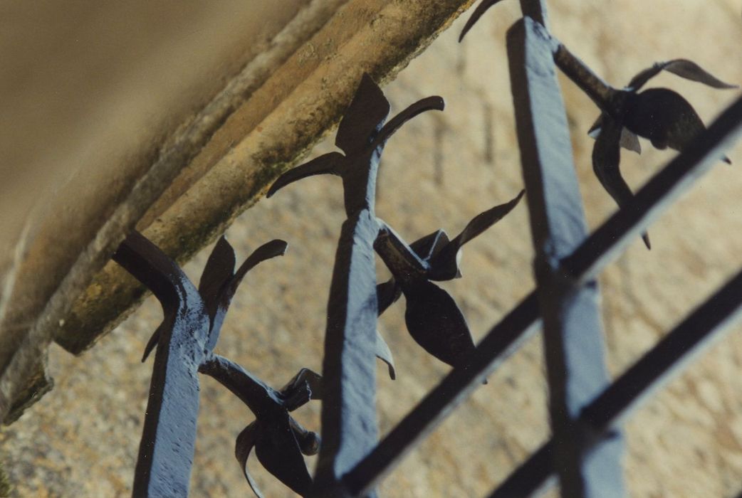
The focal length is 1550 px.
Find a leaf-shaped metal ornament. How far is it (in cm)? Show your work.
Position in the image: (612, 166)
Edges: (604, 121), (649, 248)
Size in the image = √((649 − 604)² + (248 − 121)²) = 135 px
Real size ≈ 7.0 cm
Distance = focal length × real size / size in the image = 1550 × 7.0 / 135 = 80.4 cm
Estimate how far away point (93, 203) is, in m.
0.77
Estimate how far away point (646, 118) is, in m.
0.80
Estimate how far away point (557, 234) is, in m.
0.68
